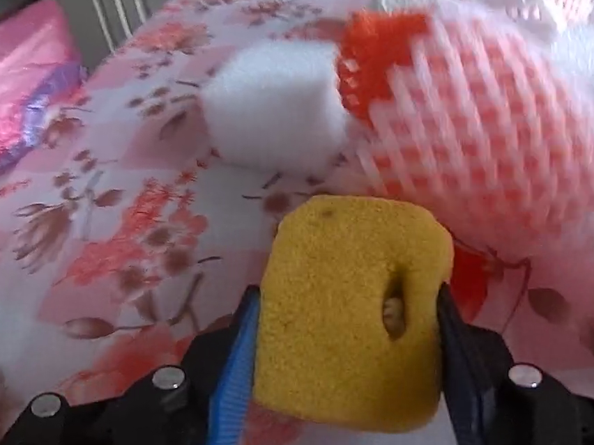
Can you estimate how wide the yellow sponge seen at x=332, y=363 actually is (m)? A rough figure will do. Around 0.05 metres.
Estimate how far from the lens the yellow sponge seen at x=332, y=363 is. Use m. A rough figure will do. Around 0.10 metres.
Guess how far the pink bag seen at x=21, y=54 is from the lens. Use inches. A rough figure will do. Around 11 inches.
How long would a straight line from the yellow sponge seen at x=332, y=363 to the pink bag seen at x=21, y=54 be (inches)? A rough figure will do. Around 14 inches.
